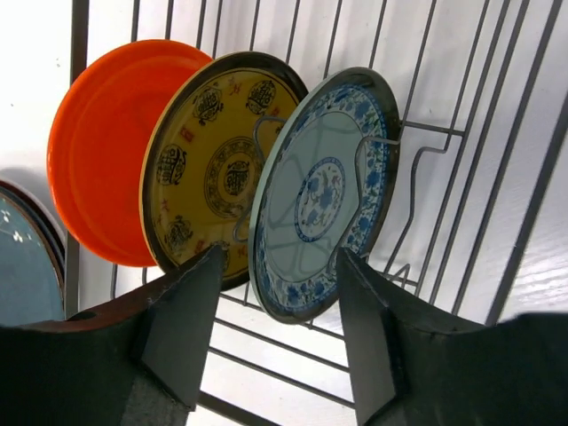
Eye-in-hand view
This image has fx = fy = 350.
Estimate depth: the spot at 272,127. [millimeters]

238 millimeters.

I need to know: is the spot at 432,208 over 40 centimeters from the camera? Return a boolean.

False

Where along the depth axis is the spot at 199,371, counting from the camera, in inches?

4.5 inches.

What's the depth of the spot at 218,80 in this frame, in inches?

7.4 inches.

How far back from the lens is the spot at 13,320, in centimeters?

38.3 centimeters.

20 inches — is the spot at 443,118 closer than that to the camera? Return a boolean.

True

